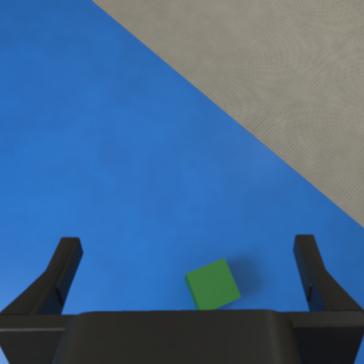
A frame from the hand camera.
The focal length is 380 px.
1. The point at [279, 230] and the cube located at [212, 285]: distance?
13.0 centimetres.
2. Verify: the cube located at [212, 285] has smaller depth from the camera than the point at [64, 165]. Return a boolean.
True
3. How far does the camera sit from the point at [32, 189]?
49.5 centimetres.
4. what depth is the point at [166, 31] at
146.5 centimetres.
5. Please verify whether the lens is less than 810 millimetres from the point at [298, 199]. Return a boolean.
True
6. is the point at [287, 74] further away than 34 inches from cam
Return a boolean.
True
